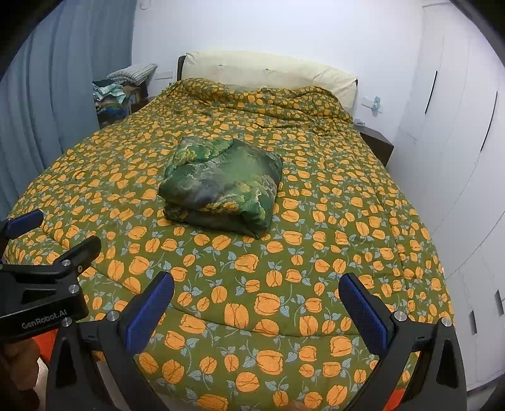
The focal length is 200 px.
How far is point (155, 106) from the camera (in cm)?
121.1
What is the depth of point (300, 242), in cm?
47.4
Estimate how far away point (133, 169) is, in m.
0.620
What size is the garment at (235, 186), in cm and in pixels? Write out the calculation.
Physical size ≈ 27.7 cm
Endpoints: (165, 171), (276, 195)
Size in pixels = sqrt((276 - 165)^2 + (195 - 171)^2) = 114 px
